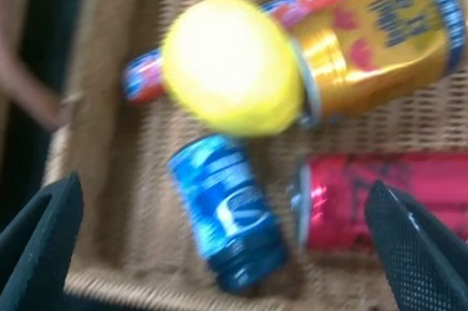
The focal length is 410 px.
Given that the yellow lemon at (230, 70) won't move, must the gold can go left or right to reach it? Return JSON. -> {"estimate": "left"}
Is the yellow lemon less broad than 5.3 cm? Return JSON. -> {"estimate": false}
